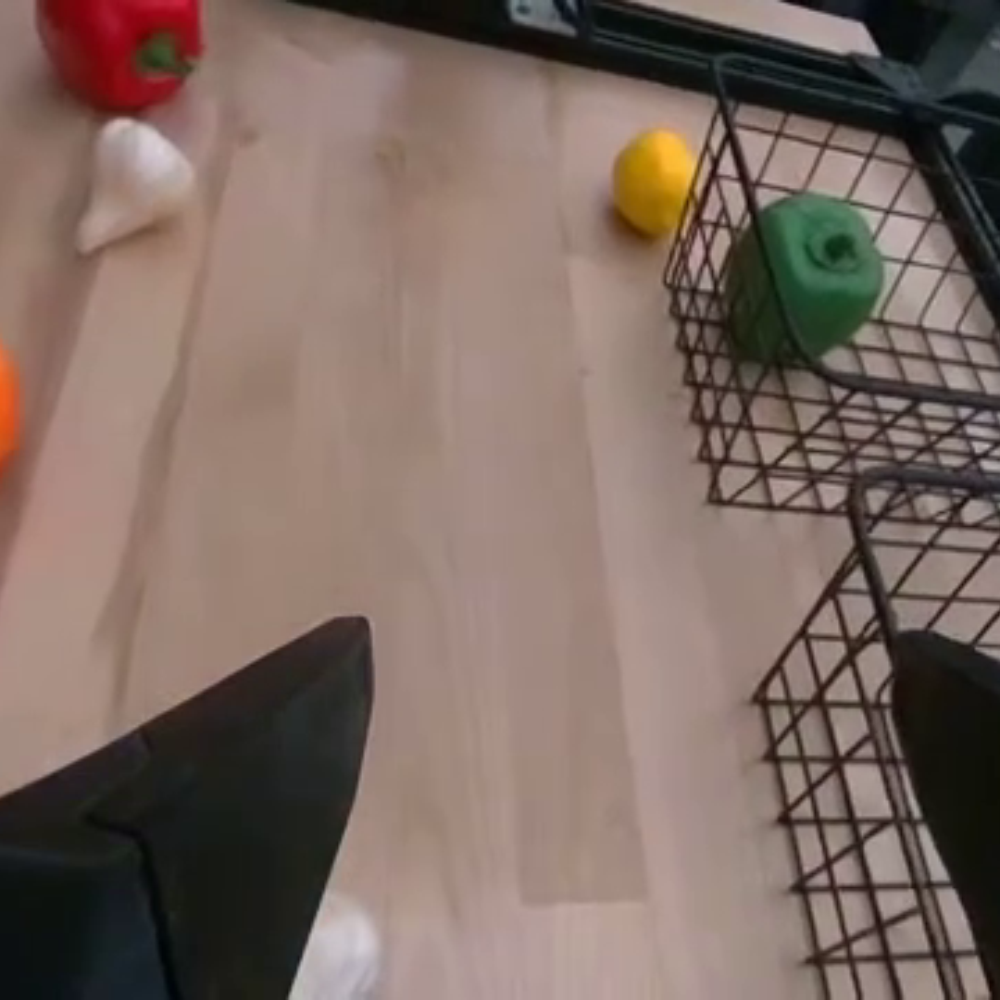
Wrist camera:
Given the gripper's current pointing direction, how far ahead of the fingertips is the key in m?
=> not in view
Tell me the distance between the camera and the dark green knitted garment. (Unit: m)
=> not visible
Give a pixel on a green pepper, and its distance along the optical axis in m.
=> (804, 276), 0.454m
